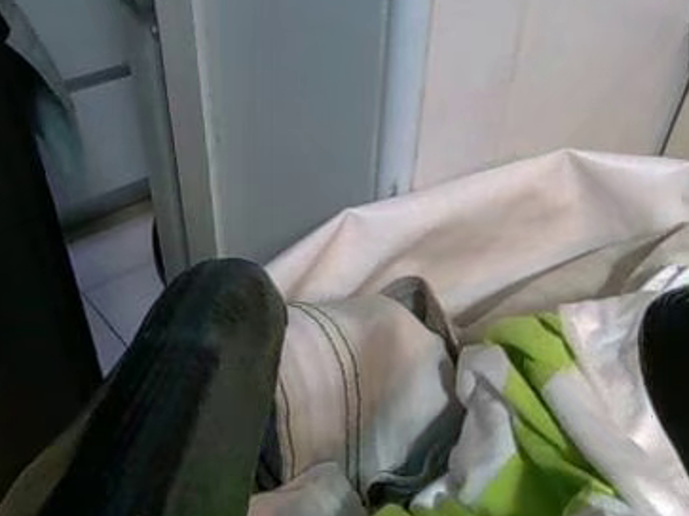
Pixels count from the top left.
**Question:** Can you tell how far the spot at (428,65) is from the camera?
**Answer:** 27.4 cm

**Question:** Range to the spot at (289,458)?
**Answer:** 22.7 cm

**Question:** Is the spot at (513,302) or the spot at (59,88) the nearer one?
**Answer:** the spot at (513,302)

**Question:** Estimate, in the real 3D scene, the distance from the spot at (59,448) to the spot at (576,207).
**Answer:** 29.1 cm

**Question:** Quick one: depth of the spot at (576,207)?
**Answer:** 32.6 cm

